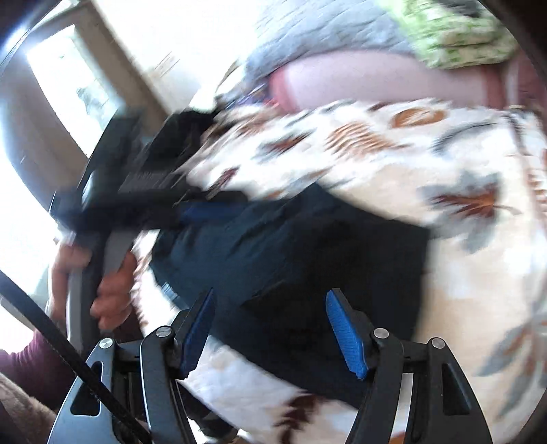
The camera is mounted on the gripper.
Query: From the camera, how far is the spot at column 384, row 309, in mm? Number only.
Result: 148
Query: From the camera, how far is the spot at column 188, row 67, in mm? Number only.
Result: 876
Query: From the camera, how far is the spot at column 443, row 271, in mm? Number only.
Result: 143
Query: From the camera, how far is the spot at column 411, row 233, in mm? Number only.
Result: 178
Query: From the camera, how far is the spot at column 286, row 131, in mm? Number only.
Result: 482
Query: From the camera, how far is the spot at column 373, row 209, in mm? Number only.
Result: 226
